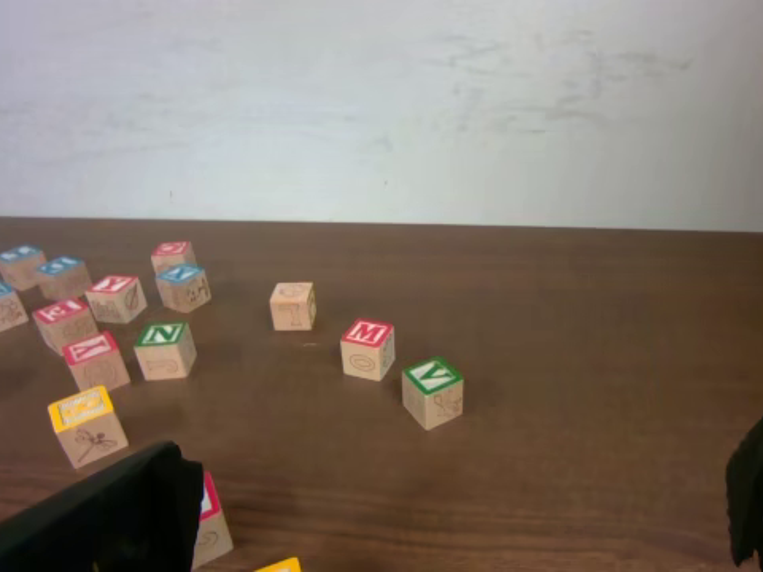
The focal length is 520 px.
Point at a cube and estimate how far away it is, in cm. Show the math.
Pixel: (85, 421)
Edge pixels: (74, 396), (100, 458)
Size in the image = √((100 - 74)² + (458 - 396)²) = 67 px
True size ≈ 4.1 cm
Distance from the camera = focal length × true size / size in the image = 520 × 4.1 / 67 = 31.8 cm
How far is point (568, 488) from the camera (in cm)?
29.5
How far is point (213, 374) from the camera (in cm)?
38.3
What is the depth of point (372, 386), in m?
0.372
